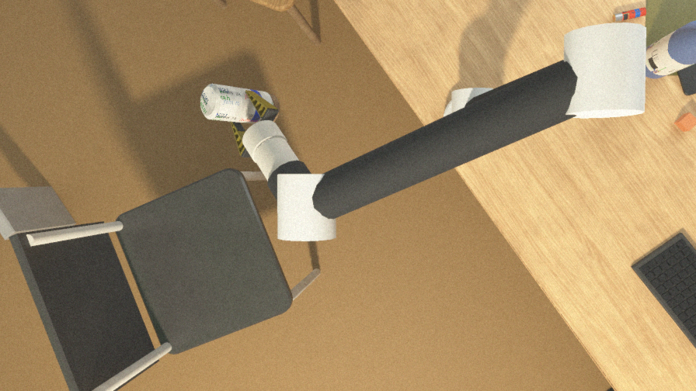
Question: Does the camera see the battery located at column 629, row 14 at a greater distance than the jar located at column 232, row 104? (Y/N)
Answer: Y.

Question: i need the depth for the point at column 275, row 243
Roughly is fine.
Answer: Roughly 2.0 m.

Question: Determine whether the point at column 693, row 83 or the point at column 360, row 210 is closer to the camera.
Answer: The point at column 693, row 83.

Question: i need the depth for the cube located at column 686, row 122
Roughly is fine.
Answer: Roughly 1.2 m.

